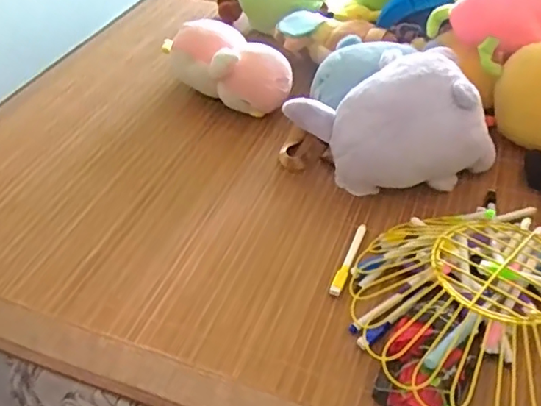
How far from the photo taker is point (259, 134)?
86.4 cm

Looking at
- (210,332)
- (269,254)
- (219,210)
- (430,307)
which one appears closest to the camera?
(430,307)

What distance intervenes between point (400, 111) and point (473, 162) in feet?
0.403

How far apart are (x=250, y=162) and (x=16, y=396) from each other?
420 millimetres

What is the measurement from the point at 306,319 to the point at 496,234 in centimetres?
23.2

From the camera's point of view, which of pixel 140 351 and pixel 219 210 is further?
pixel 219 210

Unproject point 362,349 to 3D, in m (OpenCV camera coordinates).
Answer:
(0.095, 0.151, 0.566)

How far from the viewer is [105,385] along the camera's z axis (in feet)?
1.846

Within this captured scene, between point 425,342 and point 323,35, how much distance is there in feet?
1.930

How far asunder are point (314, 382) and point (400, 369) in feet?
0.282

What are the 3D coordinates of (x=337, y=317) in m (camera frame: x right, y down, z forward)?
(0.072, 0.124, 0.594)

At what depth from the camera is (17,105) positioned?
0.961m

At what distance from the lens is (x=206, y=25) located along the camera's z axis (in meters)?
0.880

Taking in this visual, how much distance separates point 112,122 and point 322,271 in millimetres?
457

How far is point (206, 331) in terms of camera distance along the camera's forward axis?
59.1cm

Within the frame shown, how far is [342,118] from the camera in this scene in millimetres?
710

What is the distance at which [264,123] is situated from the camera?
34.88 inches

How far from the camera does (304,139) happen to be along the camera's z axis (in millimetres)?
836

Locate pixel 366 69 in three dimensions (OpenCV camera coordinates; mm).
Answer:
(139, -193, 792)

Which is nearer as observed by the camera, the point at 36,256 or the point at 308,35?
the point at 36,256

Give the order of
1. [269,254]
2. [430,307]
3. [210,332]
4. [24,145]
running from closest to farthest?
[430,307] < [210,332] < [269,254] < [24,145]

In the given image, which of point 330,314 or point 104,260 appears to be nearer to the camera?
point 330,314

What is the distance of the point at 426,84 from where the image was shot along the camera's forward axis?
67.7 centimetres
